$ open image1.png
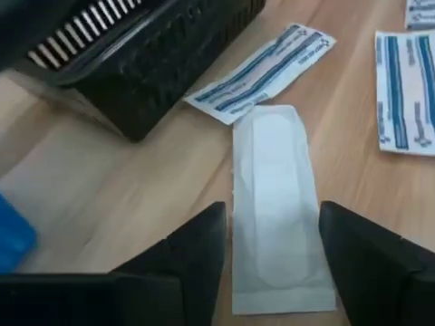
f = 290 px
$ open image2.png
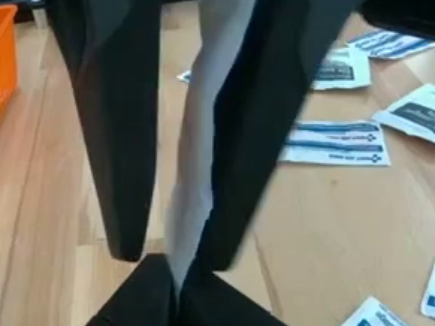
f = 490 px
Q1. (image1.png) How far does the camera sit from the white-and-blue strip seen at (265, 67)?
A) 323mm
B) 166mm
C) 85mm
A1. B

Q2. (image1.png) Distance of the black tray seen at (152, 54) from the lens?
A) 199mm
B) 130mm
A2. B

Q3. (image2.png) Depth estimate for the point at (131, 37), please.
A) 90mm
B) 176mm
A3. A

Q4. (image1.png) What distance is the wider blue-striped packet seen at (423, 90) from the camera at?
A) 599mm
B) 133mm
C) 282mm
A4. B

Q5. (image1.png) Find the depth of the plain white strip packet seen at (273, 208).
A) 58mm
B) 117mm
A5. B

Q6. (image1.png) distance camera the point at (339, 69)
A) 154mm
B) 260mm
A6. A

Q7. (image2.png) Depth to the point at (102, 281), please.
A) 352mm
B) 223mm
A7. B

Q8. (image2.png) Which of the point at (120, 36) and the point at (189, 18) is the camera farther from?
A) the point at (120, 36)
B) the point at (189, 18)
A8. B

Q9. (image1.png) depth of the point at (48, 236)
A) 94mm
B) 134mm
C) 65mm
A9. B

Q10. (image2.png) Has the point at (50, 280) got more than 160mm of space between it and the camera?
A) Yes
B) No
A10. A

